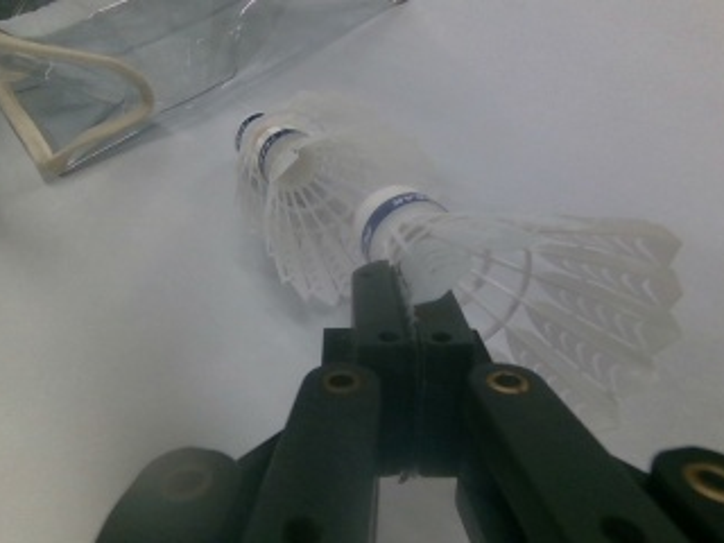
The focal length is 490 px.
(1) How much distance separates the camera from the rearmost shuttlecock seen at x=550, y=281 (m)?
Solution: ~0.14 m
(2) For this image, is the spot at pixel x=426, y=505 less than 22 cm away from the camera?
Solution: Yes
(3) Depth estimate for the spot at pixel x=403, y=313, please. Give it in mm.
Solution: ~92 mm
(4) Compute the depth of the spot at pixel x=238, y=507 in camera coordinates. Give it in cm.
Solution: ~5 cm
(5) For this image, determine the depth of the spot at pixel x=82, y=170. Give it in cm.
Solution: ~26 cm
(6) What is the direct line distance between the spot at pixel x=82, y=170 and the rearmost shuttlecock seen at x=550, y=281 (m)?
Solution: ~0.24 m
